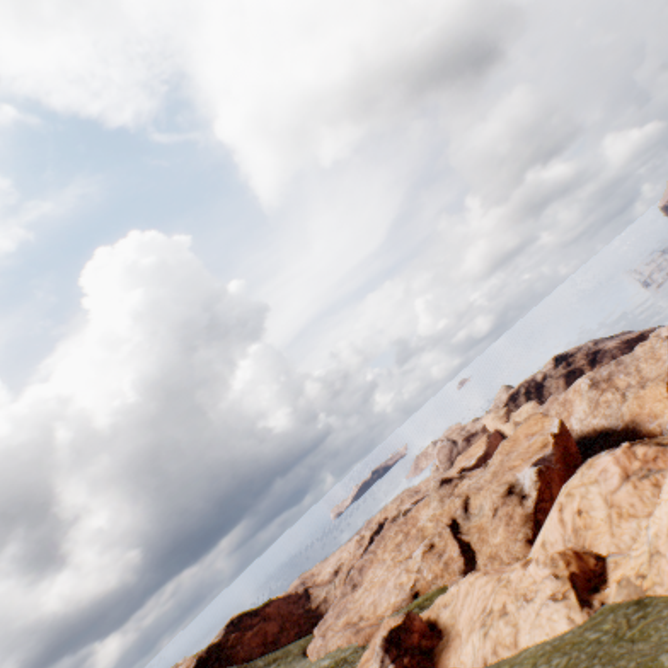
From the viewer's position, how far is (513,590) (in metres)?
30.4

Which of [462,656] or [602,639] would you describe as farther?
[462,656]

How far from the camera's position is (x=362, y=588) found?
6392cm

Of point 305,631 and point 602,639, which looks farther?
point 305,631

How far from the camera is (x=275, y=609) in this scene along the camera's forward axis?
80.0m

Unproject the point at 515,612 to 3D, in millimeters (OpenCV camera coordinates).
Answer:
(9901, 15023, 29400)

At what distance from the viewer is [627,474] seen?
3310 cm

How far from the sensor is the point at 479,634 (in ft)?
99.9

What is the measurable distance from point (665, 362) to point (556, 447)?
24051mm

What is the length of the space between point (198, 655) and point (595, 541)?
191ft

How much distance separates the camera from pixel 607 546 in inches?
1226

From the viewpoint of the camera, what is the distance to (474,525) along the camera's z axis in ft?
185

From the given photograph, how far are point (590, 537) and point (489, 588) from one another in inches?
270

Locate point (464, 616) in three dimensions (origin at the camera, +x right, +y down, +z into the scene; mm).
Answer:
(8600, 18291, 35553)

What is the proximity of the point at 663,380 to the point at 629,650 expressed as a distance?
54043mm

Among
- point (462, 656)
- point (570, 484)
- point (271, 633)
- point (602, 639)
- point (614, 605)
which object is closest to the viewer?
point (602, 639)

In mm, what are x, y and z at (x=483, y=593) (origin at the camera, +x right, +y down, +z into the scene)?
(9379, 16111, 33877)

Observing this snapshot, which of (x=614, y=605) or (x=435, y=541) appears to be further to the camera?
(x=435, y=541)

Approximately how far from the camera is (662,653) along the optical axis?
18040mm

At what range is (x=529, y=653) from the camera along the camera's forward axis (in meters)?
25.4

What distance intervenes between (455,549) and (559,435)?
60.8 feet

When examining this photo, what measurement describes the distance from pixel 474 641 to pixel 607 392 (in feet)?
184

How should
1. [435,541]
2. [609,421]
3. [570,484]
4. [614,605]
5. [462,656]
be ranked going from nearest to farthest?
1. [614,605]
2. [462,656]
3. [570,484]
4. [435,541]
5. [609,421]
